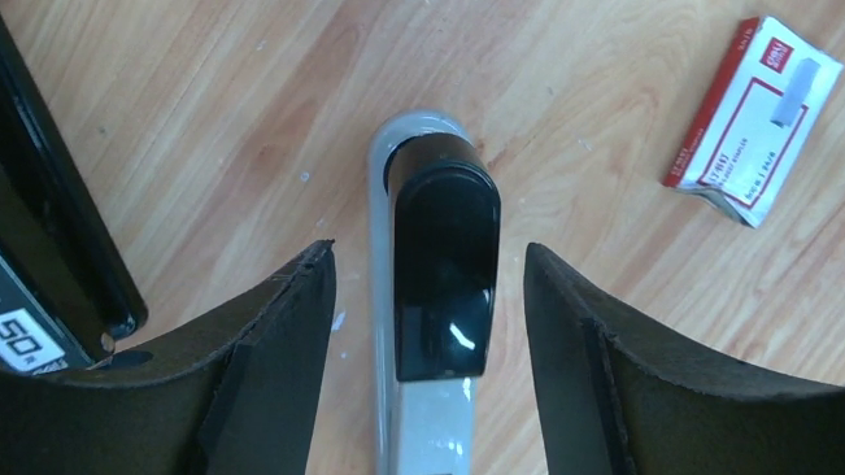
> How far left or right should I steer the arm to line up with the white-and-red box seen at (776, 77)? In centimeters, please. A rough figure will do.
Right: 12cm
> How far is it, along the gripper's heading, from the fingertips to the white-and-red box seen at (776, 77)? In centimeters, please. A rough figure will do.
8cm
